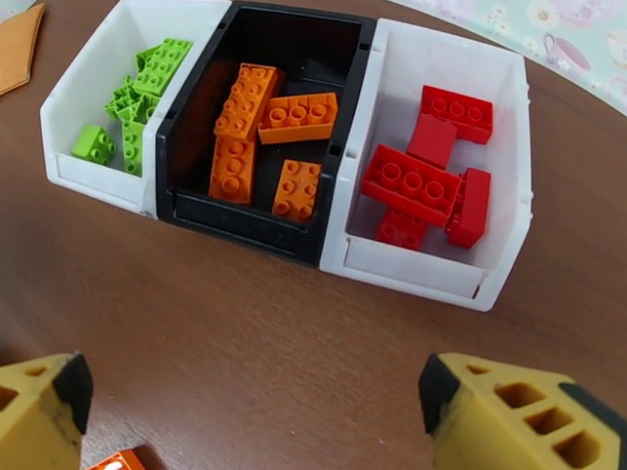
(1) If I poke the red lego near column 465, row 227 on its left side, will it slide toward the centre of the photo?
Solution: no
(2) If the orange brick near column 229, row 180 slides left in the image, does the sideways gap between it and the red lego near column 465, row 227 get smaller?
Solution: no
